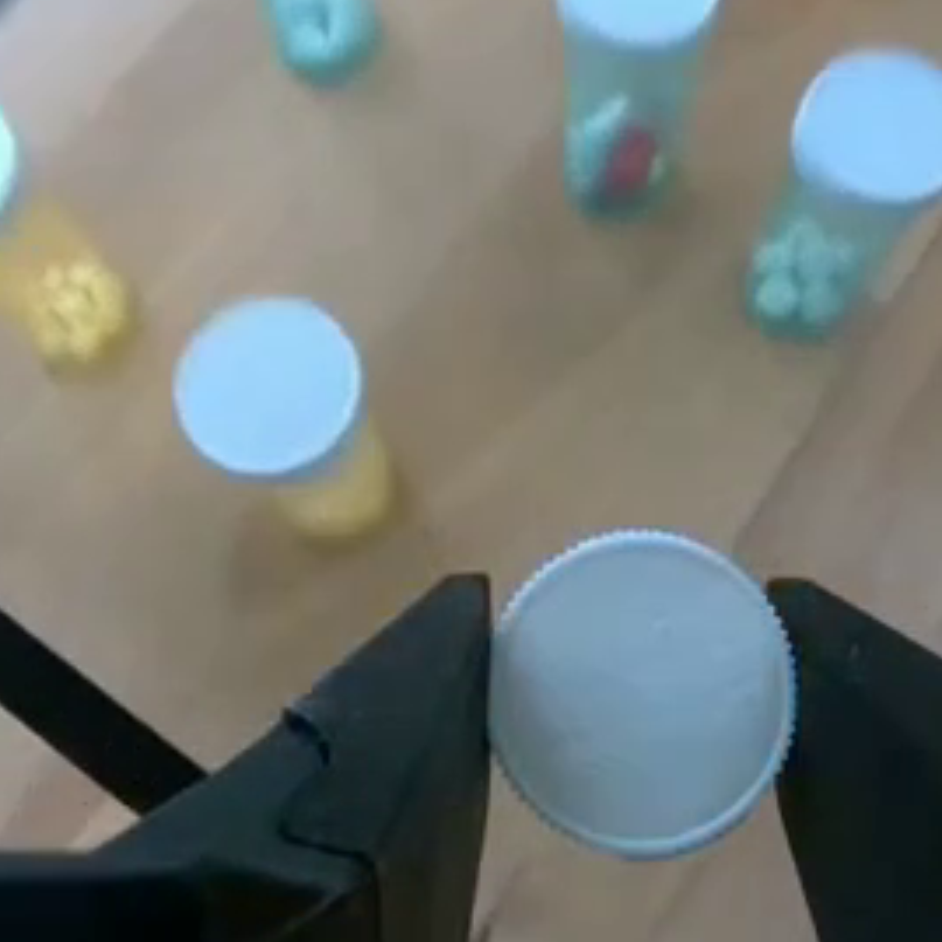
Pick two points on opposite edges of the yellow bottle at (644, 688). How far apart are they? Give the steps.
True span ≈ 2.6 cm
Edge pixels: (644, 530), (644, 859)
Span in the image = 859 − 530 = 329 px
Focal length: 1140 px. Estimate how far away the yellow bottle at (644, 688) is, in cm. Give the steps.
Distance from the camera = focal length × true span / span in the image = 1140 × 2.6 / 329 = 9.0 cm
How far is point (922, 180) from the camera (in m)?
0.17
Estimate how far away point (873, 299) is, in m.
0.23
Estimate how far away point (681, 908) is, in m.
0.34
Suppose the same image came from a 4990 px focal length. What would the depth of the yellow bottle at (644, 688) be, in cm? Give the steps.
Distance from the camera = focal length × true span / span in the image = 4990 × 2.6 / 329 = 39.4 cm
